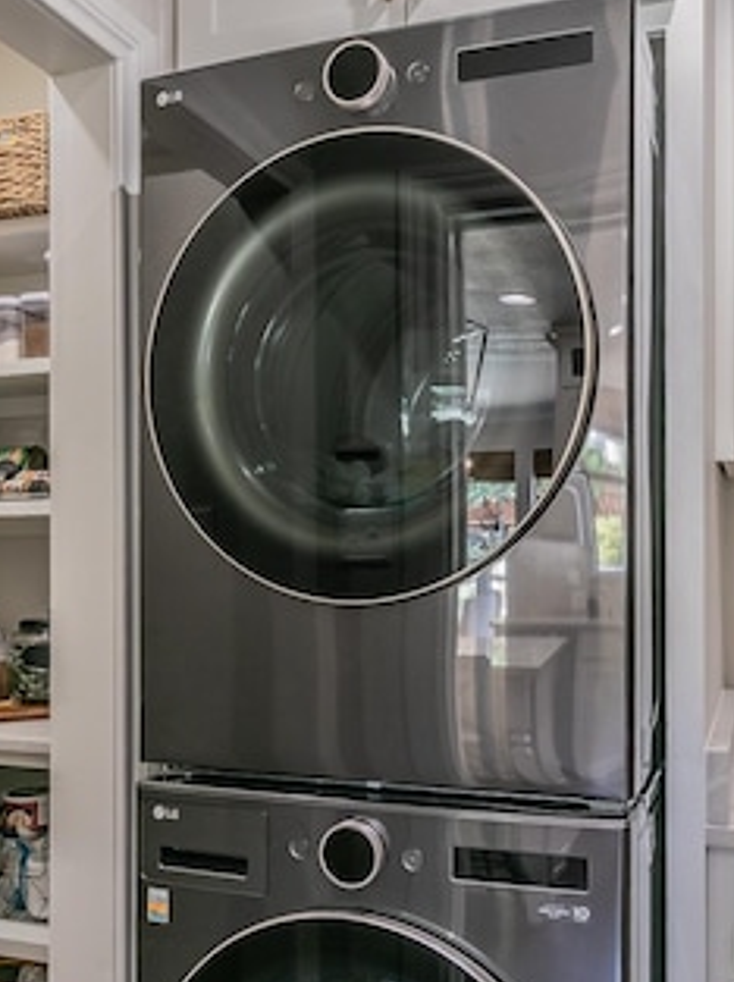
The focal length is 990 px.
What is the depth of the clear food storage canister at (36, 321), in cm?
225.6
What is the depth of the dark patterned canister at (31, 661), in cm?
226.8
